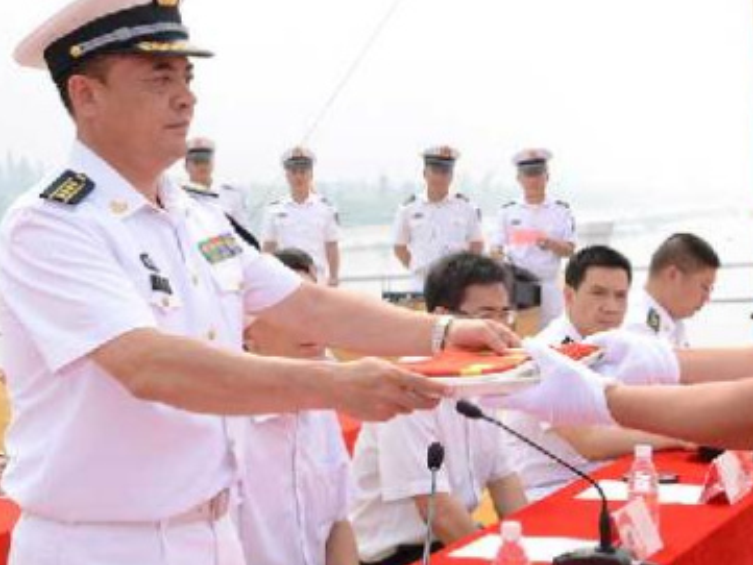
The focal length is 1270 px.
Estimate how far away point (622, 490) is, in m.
2.70
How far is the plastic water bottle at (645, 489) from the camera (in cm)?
246.9
